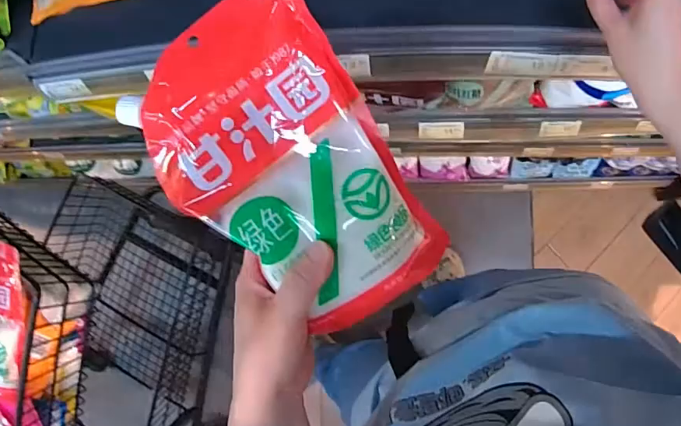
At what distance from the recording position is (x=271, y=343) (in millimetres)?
299

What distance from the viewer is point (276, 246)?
29.6 cm

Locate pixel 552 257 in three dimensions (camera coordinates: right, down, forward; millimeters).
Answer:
(664, 153, 1406)

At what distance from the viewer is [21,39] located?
1.473 ft

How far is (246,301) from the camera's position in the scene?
1.069 ft

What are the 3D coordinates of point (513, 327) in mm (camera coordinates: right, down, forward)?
(145, 100, 381)

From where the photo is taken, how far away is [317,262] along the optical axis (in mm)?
298

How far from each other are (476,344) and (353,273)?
15.2cm

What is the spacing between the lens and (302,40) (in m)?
0.284

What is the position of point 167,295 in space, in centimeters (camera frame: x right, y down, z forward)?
(-45.9, 22.7, 120.6)

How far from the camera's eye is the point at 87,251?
4.025 ft

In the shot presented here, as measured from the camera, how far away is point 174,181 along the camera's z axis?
296 mm

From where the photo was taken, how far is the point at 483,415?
12.77 inches

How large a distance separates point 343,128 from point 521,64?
208 mm

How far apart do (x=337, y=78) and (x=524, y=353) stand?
0.824 ft
